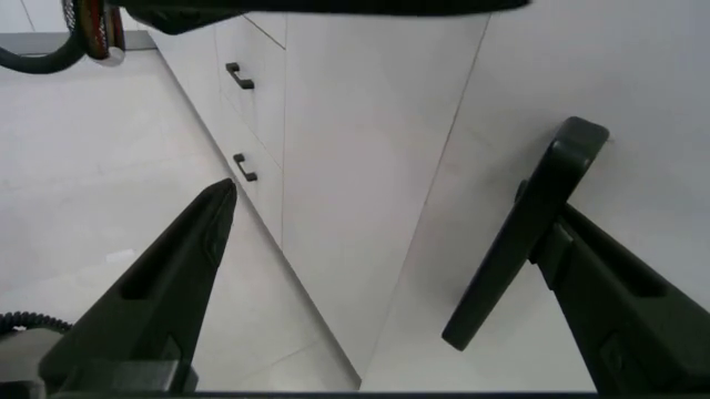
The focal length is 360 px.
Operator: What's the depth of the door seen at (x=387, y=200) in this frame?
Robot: The z-distance from the camera to the door seen at (x=387, y=200) is 0.38 metres.
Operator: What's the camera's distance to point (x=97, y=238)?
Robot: Point (x=97, y=238) appears at a camera distance of 0.89 metres.
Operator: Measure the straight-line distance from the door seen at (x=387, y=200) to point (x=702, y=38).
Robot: The Euclidean distance from the door seen at (x=387, y=200) to point (x=702, y=38) measures 0.27 metres.
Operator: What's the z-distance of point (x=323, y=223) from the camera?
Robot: Seen from the camera, point (x=323, y=223) lies at a depth of 0.54 metres.
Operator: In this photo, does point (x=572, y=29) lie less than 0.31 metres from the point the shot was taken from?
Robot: yep
